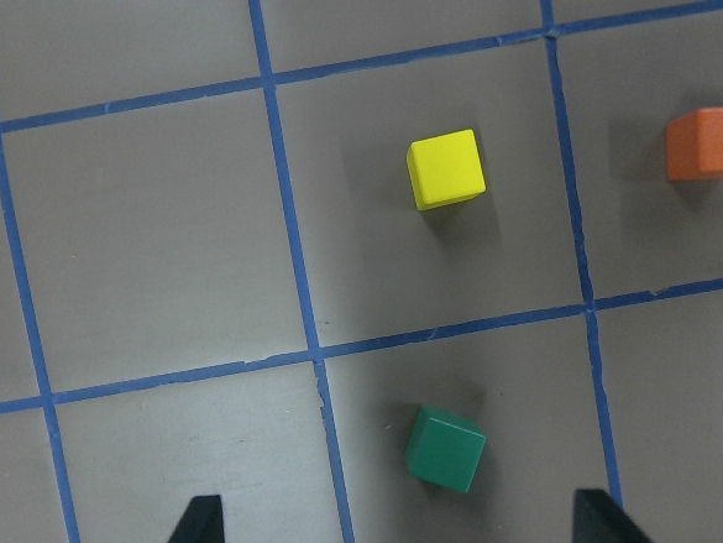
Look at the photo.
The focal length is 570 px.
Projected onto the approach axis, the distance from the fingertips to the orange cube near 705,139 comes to 30.1 centimeters.
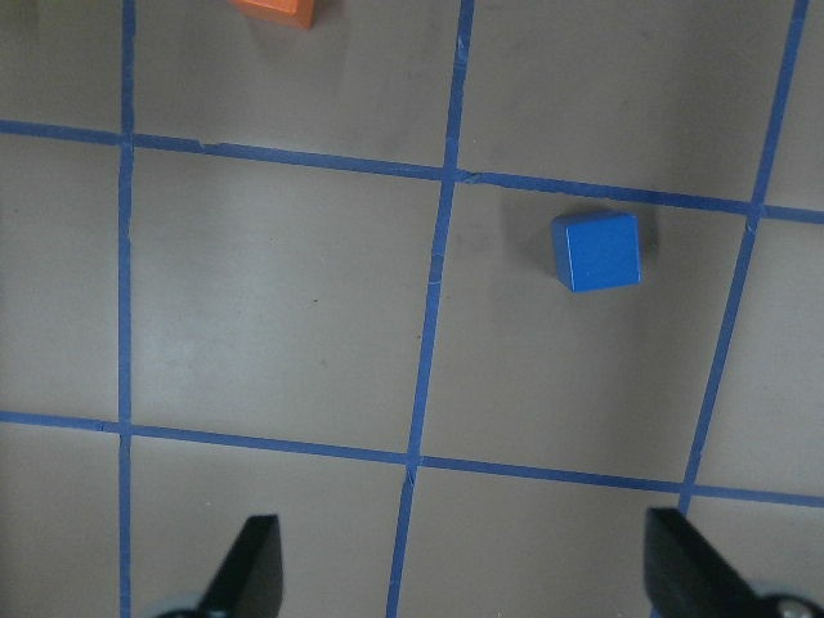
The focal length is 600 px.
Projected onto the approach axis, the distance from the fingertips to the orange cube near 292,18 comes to 26.4 centimeters.
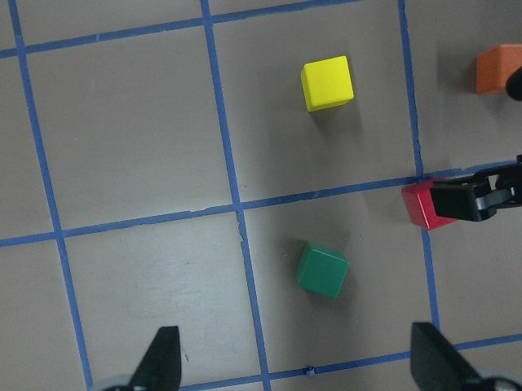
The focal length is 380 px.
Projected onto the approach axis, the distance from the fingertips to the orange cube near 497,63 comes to 29.7 centimeters.
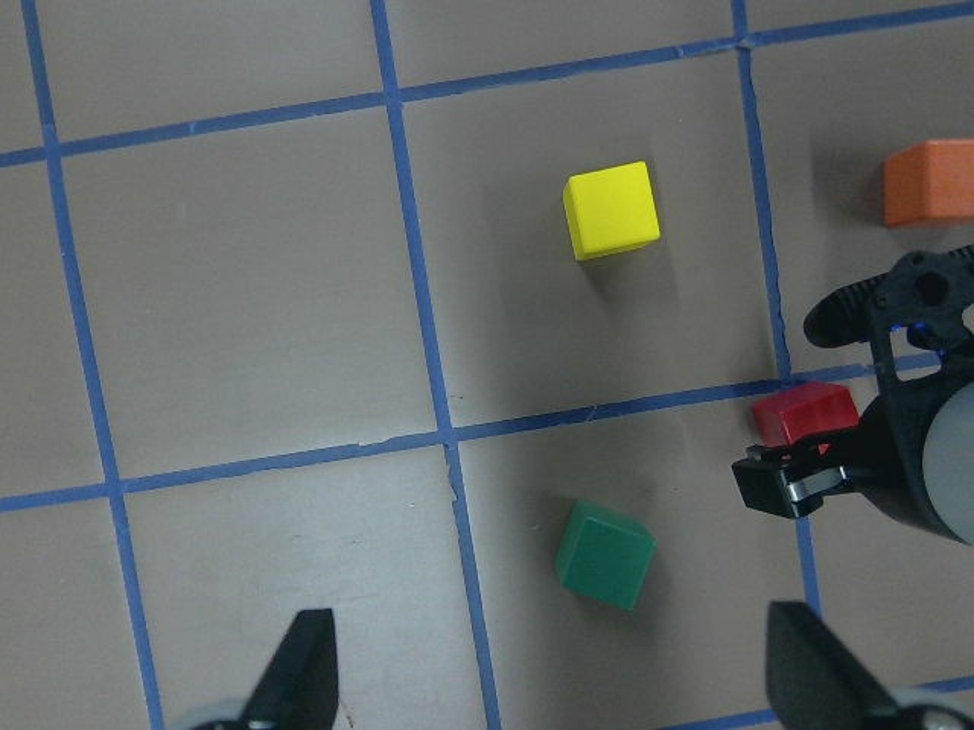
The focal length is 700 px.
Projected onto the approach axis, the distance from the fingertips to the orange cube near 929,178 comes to 29.9 centimeters.
